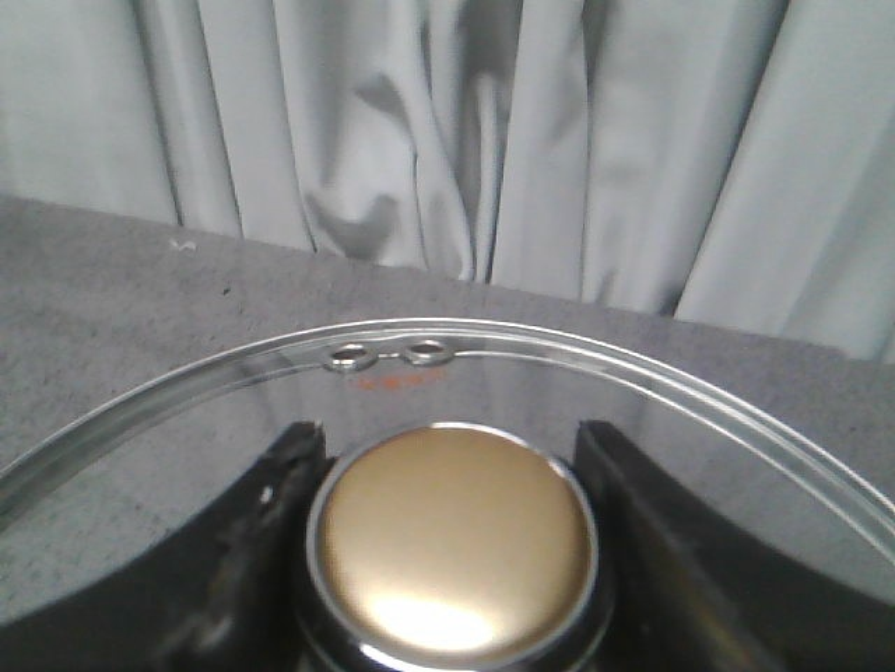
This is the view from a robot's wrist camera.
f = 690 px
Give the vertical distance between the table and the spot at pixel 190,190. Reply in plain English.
The spot at pixel 190,190 is 3.2 cm above the table.

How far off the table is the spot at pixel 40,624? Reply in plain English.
Relative to the table, the height of the spot at pixel 40,624 is 23.9 cm.

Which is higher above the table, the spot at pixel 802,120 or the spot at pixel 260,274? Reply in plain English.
Of the spot at pixel 802,120 and the spot at pixel 260,274, the spot at pixel 802,120 is higher.

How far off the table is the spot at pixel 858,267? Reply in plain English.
Measured up from the table, the spot at pixel 858,267 is at 7.2 cm.

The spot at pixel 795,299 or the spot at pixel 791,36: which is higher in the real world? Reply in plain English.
The one that's higher is the spot at pixel 791,36.

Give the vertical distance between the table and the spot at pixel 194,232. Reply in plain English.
The spot at pixel 194,232 is 0.0 cm above the table.

